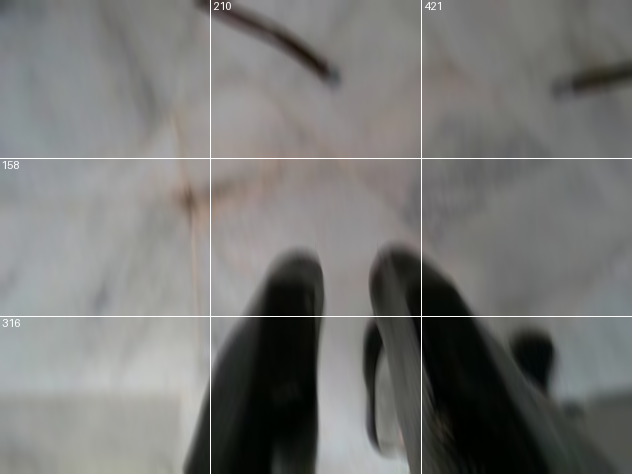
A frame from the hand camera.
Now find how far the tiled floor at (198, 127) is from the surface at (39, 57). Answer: 430 mm
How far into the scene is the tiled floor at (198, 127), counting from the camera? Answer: 688 mm
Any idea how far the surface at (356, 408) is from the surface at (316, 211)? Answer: 315 mm
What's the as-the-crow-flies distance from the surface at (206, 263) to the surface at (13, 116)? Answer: 523 mm
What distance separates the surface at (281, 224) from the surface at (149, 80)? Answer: 363 mm
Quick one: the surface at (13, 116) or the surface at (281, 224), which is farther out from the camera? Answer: The surface at (13, 116)
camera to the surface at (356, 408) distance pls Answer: 620 mm
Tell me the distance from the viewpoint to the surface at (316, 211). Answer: 664 mm
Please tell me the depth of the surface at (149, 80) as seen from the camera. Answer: 723 mm
